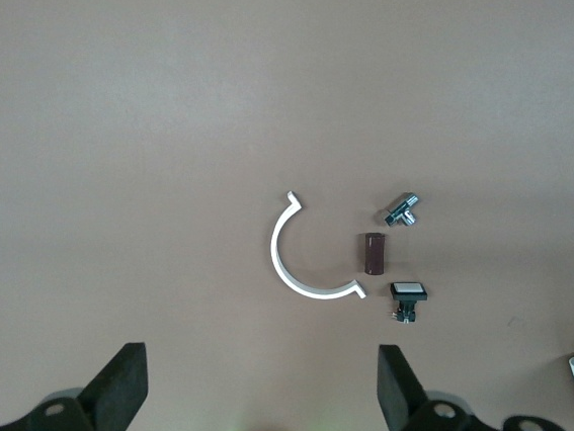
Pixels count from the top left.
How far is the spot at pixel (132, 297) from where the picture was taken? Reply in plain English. From where the picture was taken, the spot at pixel (132, 297) is about 0.660 m away.
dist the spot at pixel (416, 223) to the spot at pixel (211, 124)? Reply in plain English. Going straight from the spot at pixel (416, 223) to the spot at pixel (211, 124) covers 0.349 m.
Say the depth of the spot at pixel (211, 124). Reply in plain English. From the lens, the spot at pixel (211, 124) is about 0.596 m away.
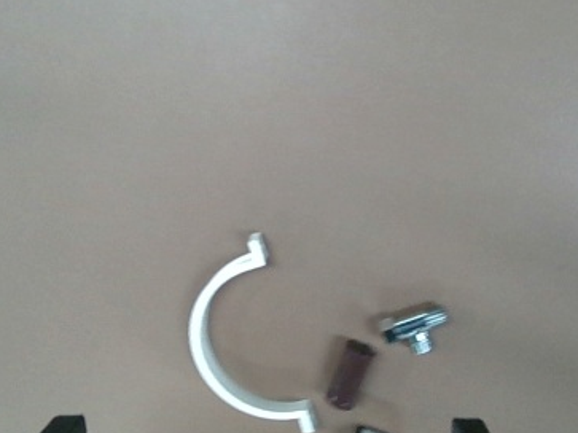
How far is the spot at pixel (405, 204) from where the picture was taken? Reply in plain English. From where the picture was taken, the spot at pixel (405, 204) is about 0.562 m away.
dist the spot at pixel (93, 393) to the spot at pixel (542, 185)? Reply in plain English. Going straight from the spot at pixel (93, 393) to the spot at pixel (542, 185) covers 0.488 m.
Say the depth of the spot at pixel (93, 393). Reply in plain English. From the lens, the spot at pixel (93, 393) is about 0.642 m away.
